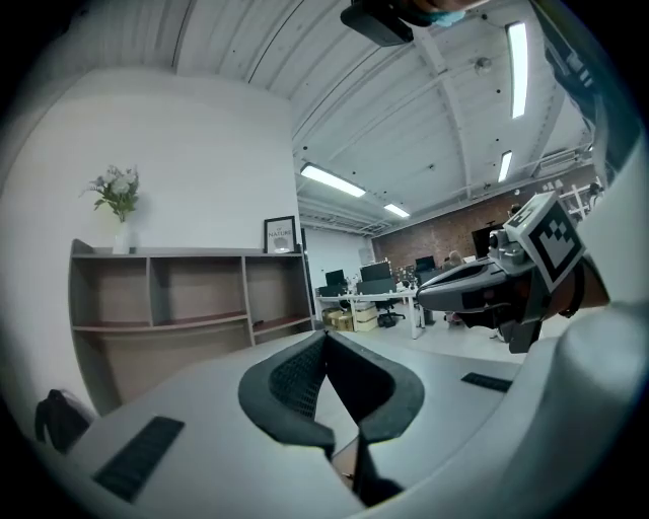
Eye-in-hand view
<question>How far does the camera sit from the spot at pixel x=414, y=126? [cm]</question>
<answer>157.5</answer>
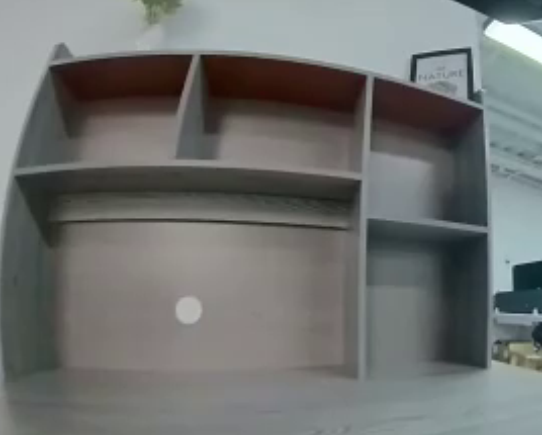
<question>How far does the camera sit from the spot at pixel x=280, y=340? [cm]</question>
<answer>58.5</answer>
